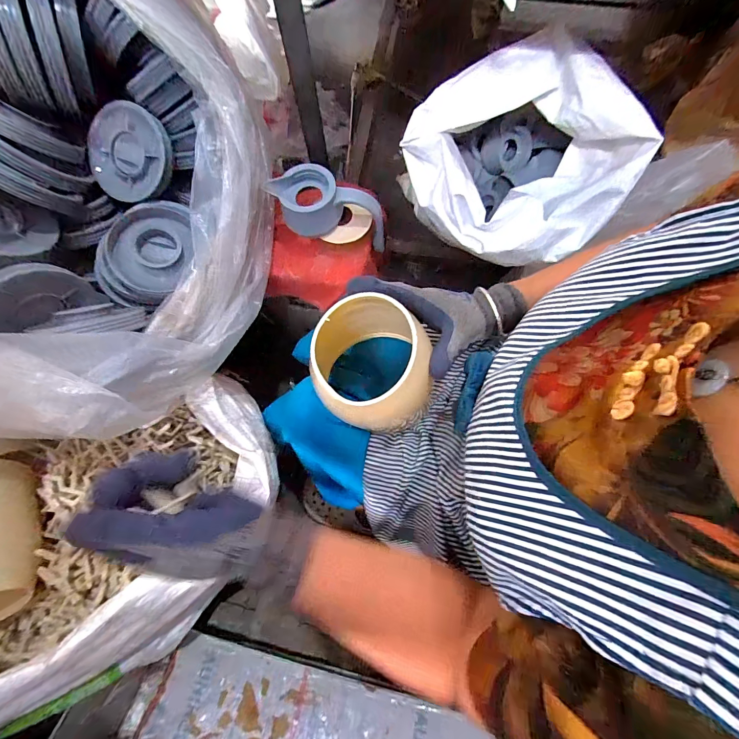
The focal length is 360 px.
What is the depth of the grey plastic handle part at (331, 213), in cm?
57.1
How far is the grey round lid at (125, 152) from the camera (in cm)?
56.3
